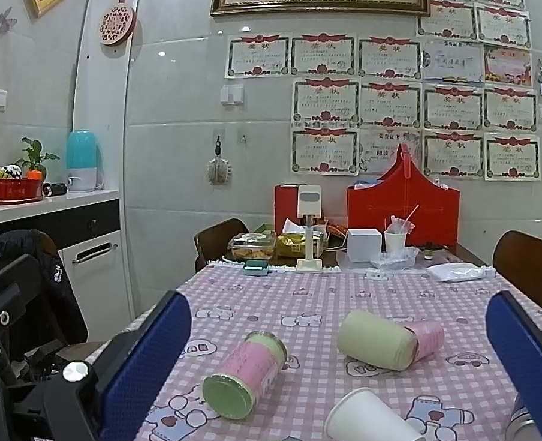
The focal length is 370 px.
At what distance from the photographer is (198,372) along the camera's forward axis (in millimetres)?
511

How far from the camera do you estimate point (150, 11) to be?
1.533 m

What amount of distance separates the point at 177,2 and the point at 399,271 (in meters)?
1.513

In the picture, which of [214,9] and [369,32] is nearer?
[369,32]

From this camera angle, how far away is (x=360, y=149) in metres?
1.432

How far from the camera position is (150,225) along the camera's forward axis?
168.2cm

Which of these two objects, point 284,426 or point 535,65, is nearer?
point 284,426

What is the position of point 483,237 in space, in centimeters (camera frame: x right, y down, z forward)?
(88.1, 8.4, 137.1)

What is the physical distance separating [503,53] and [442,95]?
0.362 metres

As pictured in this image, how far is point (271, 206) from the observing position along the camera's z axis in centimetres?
154.4

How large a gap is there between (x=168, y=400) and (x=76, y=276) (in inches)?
45.22

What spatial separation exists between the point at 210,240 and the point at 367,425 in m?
0.887

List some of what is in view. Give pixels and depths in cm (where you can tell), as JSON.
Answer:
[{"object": "metal can", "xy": [528, 434], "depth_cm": 26.0}, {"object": "white paper cup", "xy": [375, 431], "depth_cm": 30.6}, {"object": "pink cup", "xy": [426, 335], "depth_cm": 50.1}, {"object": "pale green cup", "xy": [375, 340], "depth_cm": 49.0}, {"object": "red bag", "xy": [400, 210]}]

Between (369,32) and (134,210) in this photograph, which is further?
(134,210)

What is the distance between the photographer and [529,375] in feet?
0.240

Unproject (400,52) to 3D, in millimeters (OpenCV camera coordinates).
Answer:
(510, -684, 1332)

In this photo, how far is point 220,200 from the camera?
1.588m

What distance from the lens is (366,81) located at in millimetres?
1383
